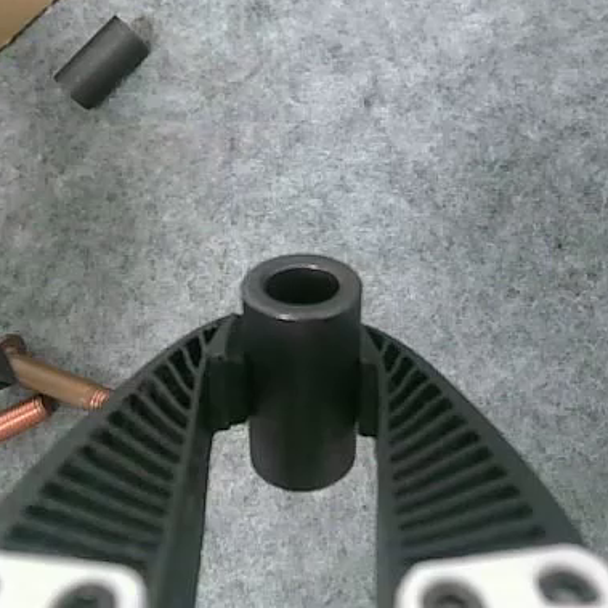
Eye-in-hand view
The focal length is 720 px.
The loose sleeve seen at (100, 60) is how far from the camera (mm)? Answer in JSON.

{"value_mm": 275}

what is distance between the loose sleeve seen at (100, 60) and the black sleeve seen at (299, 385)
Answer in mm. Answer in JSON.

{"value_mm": 202}

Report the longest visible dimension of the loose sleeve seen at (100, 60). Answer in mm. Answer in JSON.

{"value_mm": 35}

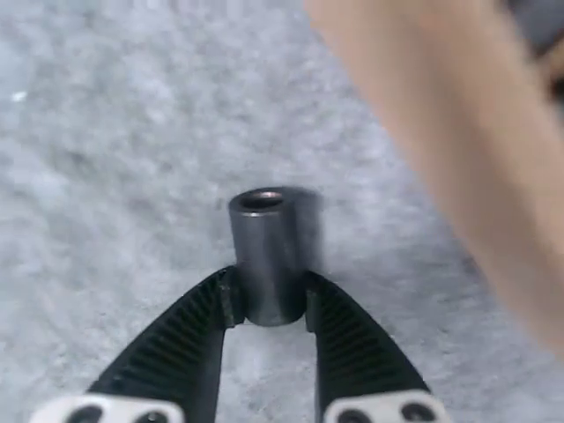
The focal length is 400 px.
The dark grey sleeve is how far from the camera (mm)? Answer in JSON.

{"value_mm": 103}

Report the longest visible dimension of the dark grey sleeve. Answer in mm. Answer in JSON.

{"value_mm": 39}

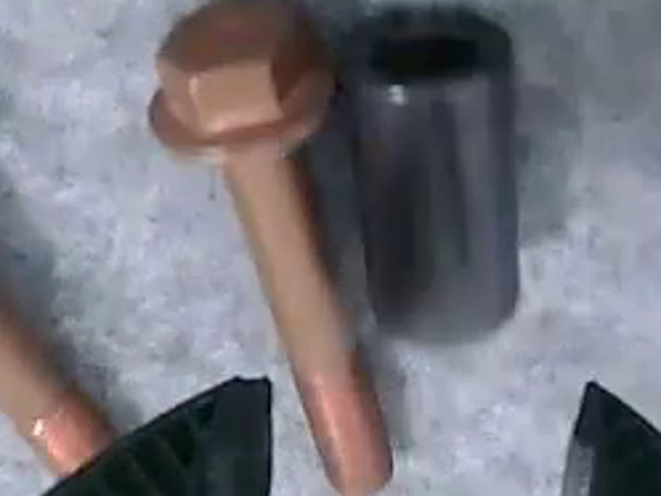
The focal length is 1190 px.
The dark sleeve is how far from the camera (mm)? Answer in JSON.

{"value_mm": 124}

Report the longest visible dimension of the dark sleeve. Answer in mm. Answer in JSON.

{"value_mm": 38}

